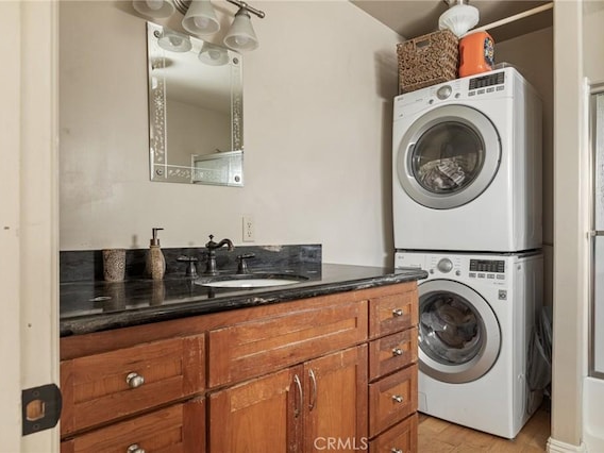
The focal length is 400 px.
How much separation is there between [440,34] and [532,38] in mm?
1036

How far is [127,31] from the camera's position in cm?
148

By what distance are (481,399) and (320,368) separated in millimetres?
1359

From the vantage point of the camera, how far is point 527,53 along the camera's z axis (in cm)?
287

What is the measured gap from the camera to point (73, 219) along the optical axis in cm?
133

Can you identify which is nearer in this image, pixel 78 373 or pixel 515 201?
pixel 78 373

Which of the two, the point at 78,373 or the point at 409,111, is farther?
the point at 409,111

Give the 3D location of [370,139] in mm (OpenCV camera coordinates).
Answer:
(438, -557, 2618)

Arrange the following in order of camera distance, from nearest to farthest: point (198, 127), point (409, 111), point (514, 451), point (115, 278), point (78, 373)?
point (78, 373)
point (115, 278)
point (198, 127)
point (514, 451)
point (409, 111)

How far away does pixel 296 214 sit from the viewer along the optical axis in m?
2.11

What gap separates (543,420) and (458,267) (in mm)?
1035

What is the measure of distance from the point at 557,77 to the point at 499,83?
0.25 metres

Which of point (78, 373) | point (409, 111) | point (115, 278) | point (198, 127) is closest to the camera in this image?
point (78, 373)

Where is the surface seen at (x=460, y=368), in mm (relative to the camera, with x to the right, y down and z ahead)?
(856, 766, 2217)

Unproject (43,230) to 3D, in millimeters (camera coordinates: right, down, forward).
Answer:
(-264, 4, 403)

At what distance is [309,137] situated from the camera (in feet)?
7.21

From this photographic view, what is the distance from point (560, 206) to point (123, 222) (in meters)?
1.98

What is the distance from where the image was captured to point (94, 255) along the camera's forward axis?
1.37 m

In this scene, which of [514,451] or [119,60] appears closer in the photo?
[119,60]

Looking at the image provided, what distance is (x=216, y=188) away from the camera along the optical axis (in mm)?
1762

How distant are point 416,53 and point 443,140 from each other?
1.75ft

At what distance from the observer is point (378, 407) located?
1.43 meters

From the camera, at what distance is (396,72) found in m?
2.83
